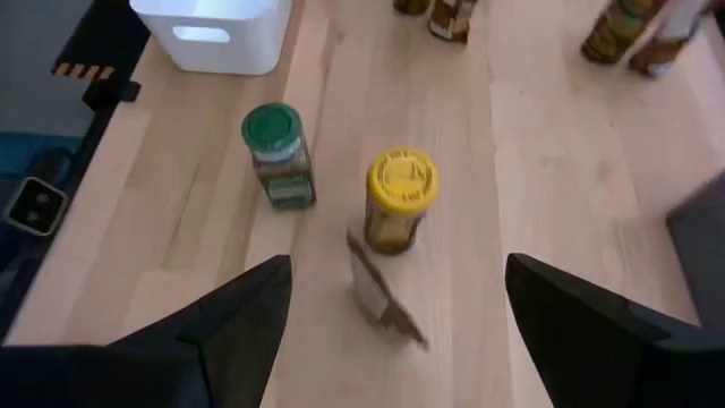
Query: How much space is there between your fingertips and the green-lidded jar @ (273, 134)?
Options: 7 cm | 30 cm | 18 cm | 11 cm
Result: 18 cm
Query: How much space is there between your fingertips and the yellow-lidded jar @ (403, 171)?
Options: 27 cm | 15 cm | 8 cm | 50 cm
Result: 15 cm
